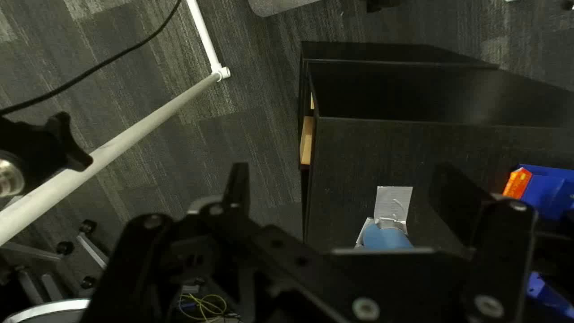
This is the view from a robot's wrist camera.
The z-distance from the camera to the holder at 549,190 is 39.9 cm.
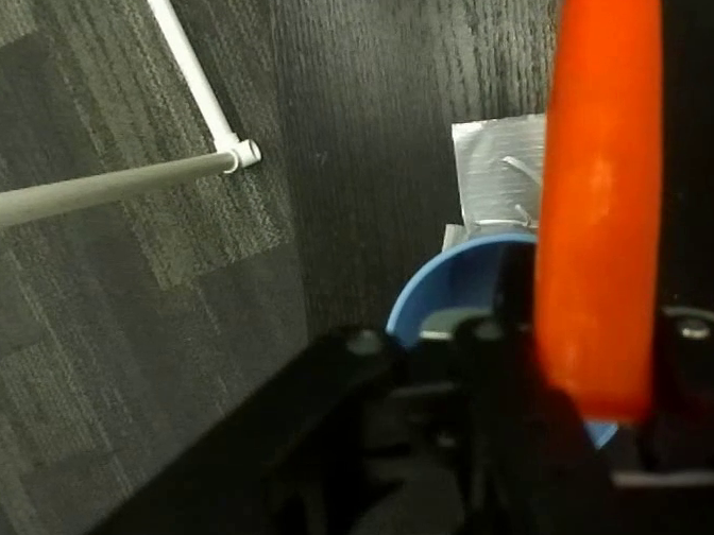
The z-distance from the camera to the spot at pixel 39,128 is 144.5 cm.
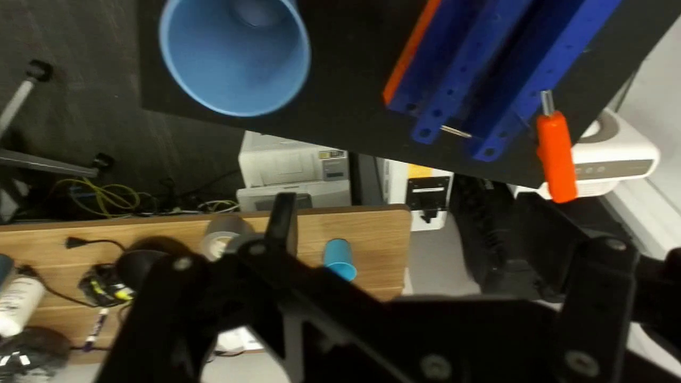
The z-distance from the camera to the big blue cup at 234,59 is 33.2 cm.
